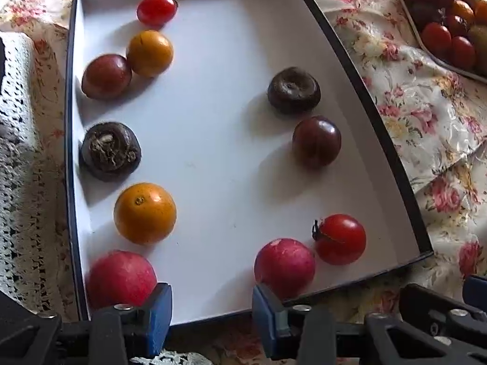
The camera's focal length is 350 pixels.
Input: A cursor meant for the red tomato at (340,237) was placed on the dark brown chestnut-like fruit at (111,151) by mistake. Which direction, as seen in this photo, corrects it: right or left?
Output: right
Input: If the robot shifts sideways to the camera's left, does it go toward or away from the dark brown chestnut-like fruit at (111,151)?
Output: toward
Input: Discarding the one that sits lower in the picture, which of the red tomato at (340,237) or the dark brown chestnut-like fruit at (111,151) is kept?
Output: the dark brown chestnut-like fruit
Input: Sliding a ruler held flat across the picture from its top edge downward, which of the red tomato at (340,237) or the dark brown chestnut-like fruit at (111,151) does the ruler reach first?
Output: the dark brown chestnut-like fruit
